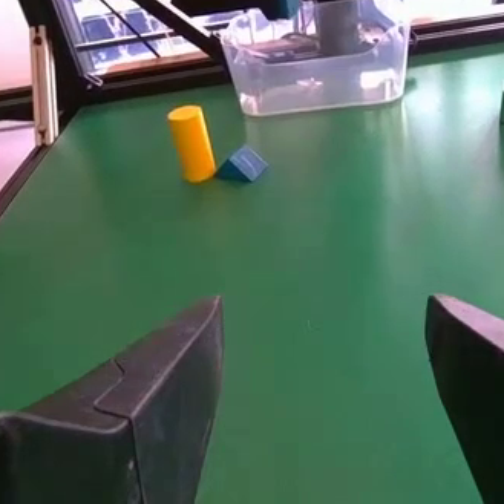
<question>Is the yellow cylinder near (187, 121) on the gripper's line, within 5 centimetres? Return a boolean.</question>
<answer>False</answer>
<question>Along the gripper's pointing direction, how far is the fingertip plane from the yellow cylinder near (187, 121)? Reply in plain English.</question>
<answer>The yellow cylinder near (187, 121) lies ahead of the gripper tips, along the gripper axis, by 0.333 metres.</answer>
